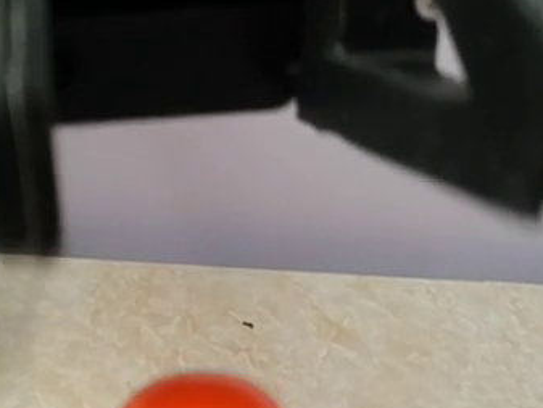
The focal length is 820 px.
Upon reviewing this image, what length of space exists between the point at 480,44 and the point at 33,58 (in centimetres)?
4.6

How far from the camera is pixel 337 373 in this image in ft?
2.181

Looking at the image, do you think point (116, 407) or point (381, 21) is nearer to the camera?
point (381, 21)

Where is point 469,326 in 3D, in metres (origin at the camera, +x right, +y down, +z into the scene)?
(0.185, 0.113, 0.758)

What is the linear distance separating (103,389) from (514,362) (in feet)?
1.197

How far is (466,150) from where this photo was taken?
0.286 feet

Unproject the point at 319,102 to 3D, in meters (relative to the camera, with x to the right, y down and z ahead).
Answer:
(0.008, -0.017, 0.136)

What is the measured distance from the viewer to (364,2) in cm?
12.1

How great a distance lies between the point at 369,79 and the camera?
0.116 meters

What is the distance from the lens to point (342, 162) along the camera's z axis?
801 millimetres

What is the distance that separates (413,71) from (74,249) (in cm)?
70.9

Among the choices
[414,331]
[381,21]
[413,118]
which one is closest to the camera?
[413,118]

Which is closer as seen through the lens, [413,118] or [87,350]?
[413,118]

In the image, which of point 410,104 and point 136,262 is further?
point 136,262

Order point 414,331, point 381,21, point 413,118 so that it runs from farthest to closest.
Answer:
point 414,331, point 381,21, point 413,118

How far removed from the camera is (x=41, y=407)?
568mm

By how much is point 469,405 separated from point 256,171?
29.4cm

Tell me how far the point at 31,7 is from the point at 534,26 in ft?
0.144

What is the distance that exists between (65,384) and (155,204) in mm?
240

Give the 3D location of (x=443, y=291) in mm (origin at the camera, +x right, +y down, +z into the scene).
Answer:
(170, 85, 805)

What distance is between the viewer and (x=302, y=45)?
0.464 ft

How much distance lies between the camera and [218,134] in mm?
762

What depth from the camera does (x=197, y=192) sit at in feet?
2.590
